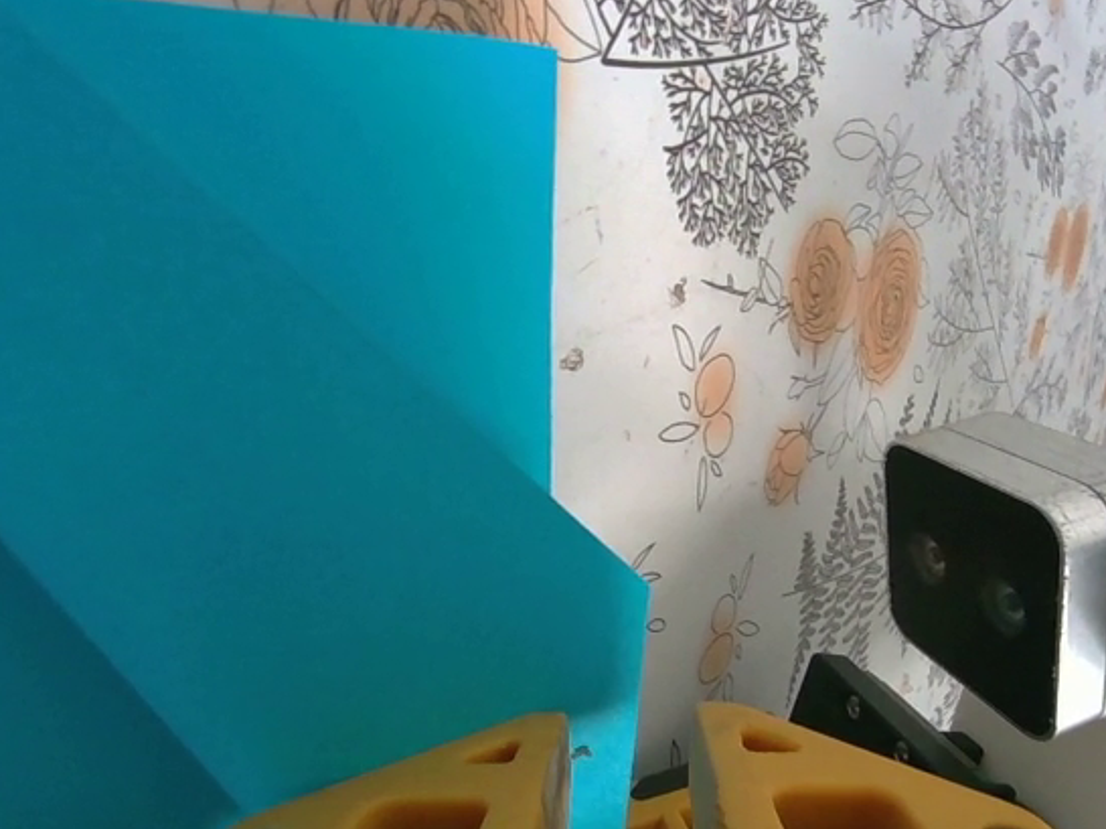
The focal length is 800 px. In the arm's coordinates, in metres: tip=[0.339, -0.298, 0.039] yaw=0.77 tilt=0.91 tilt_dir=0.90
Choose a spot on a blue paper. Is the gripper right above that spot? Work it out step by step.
Blue paper: pixel (260, 459)
Spot straight below the gripper: (580, 719)
Gap right in the image ≈ -0.027 m
Gap up in the image ≈ 0.041 m
Image right, in the arm's axes = (cos(yaw), sin(yaw)) = (cos(0.77), sin(0.77)) = (0.718, 0.696)
Image up, in the arm's axes = (-sin(yaw), cos(yaw)) = (-0.696, 0.718)
Move = gap right × image right + gap up × image up = -0.027 × (0.718, 0.696) + 0.041 × (-0.696, 0.718) = (-0.048, 0.011) m
New position = tip + move = (0.339, -0.298) + (-0.048, 0.011) = (0.291, -0.287) m
Length of the move = √((-0.048)² + 0.011²) = 0.049 m
Lined up (within 0.02 m)? 0.049 ≥ 0.02, so no
